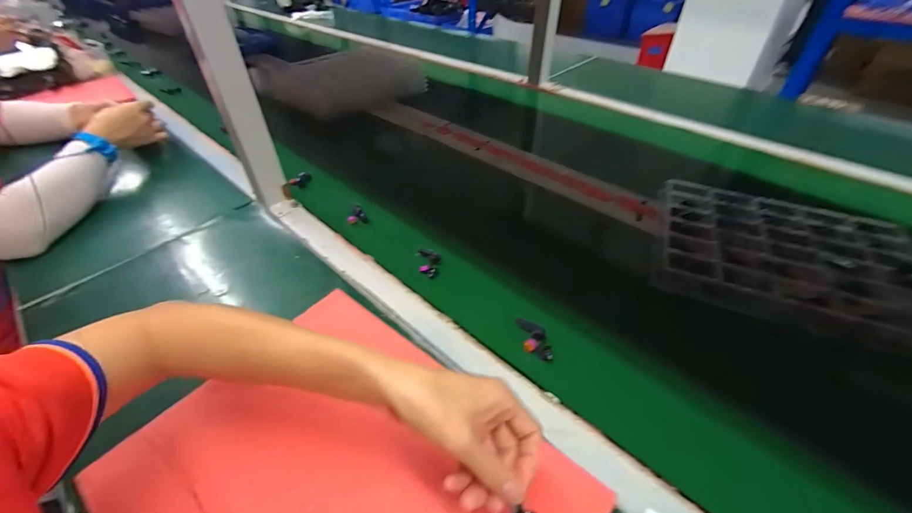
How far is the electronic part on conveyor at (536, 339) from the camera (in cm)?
39.7
